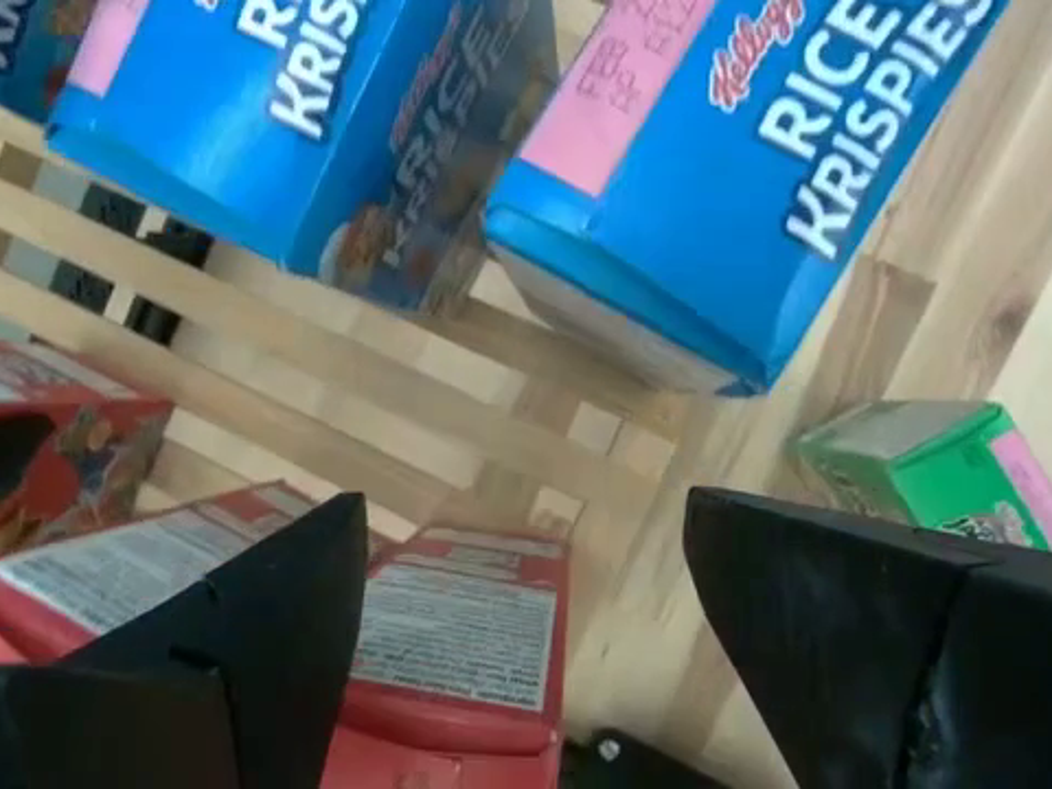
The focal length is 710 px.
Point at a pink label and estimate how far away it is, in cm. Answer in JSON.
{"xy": [610, 79], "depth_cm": 8.3}
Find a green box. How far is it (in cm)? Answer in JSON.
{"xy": [925, 463], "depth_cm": 24.4}
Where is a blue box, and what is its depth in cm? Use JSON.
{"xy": [312, 121], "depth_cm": 9.2}
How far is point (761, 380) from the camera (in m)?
0.09
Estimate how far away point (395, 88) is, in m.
0.10
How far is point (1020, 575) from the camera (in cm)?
5.6
